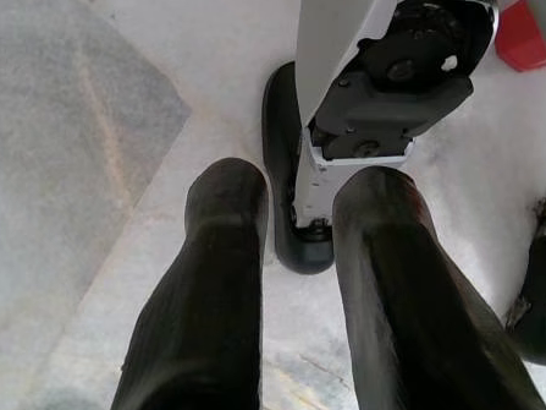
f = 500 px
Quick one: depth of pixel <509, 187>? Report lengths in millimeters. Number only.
539
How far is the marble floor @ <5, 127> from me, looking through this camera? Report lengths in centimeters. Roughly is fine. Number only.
47
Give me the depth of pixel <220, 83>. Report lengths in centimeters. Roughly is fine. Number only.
49
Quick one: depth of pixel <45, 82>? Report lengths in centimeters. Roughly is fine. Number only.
47
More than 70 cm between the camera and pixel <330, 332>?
Nope
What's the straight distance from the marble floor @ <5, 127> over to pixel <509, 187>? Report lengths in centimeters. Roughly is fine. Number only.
52
